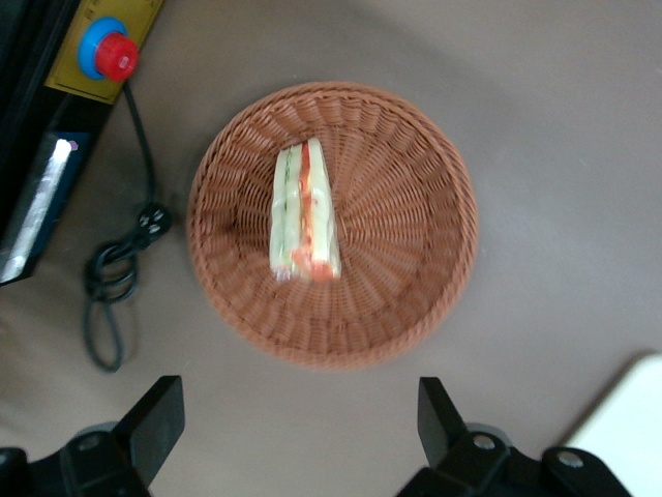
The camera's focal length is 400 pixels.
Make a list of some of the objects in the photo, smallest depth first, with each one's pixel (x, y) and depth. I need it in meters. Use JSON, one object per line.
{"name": "wrapped sandwich", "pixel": [303, 241], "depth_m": 0.339}
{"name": "emergency stop button box", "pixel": [137, 17], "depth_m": 0.378}
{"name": "brown wicker basket", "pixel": [404, 204], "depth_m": 0.436}
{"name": "black coiled cable", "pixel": [111, 275], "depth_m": 0.476}
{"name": "white rectangular object", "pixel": [625, 431], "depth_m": 0.490}

